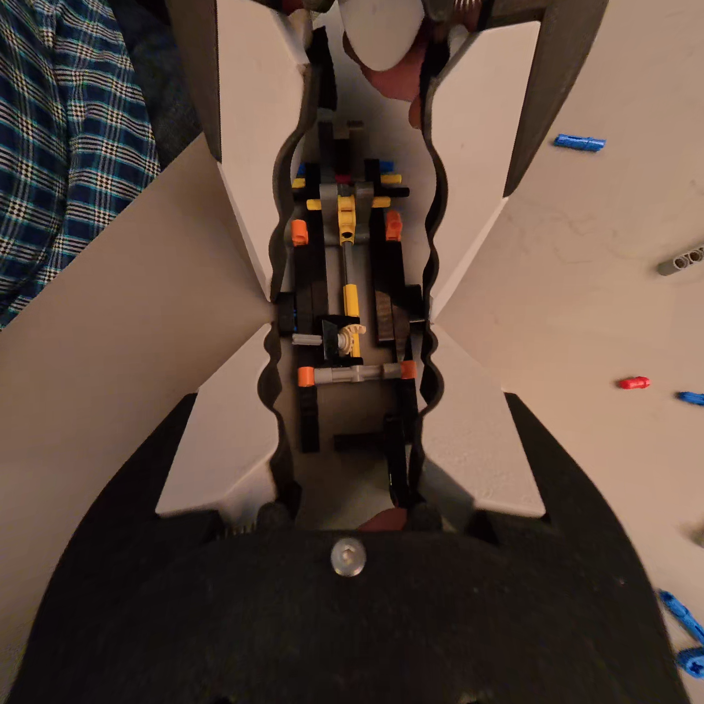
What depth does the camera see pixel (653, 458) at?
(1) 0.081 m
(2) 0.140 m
2
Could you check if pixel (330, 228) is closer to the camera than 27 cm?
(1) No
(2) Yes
2
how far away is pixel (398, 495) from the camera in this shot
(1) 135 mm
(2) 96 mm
1
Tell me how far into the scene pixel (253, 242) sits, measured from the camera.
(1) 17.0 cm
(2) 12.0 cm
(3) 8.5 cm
2
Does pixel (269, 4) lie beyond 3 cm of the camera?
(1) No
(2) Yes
2
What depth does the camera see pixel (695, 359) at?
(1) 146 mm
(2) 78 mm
1
